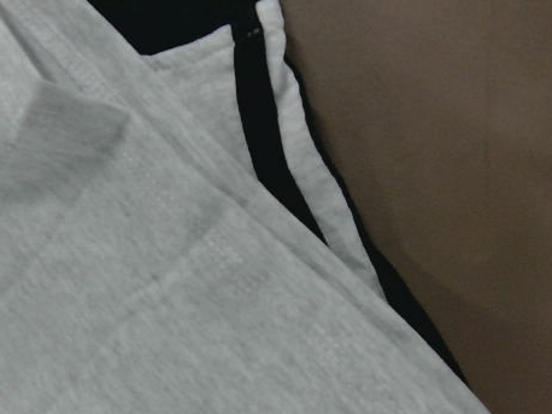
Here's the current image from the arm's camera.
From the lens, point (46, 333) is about 19.7cm away.
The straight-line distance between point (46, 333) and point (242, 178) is 9.1cm.
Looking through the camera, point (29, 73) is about 17.4cm away.
